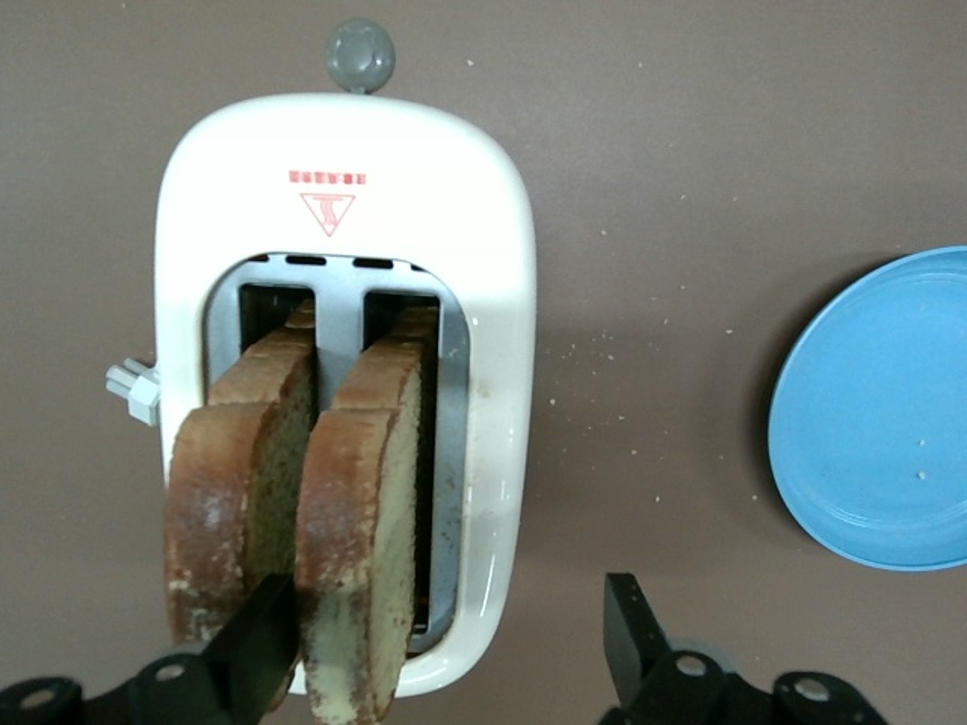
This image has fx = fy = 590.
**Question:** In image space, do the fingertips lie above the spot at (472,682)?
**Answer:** yes

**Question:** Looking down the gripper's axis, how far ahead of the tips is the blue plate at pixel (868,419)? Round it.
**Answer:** 20 cm

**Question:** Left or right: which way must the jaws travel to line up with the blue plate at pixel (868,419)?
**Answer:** right

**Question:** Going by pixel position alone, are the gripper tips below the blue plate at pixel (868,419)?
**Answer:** yes

